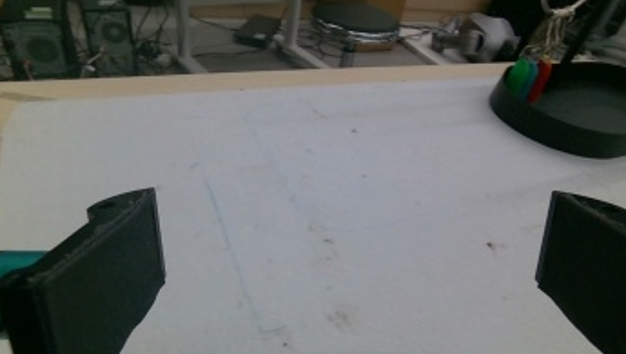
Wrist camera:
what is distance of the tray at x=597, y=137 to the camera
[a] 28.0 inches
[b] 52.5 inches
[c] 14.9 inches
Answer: [c] 14.9 inches
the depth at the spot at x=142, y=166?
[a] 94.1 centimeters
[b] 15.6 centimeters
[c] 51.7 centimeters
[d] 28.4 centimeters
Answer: [d] 28.4 centimeters
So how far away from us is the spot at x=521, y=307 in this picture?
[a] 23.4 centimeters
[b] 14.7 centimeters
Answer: [a] 23.4 centimeters
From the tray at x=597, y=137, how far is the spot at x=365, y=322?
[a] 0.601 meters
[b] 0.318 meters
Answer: [b] 0.318 meters
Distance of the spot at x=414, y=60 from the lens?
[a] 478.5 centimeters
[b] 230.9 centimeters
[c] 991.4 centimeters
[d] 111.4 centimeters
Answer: [b] 230.9 centimeters
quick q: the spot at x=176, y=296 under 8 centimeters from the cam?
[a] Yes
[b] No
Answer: [b] No
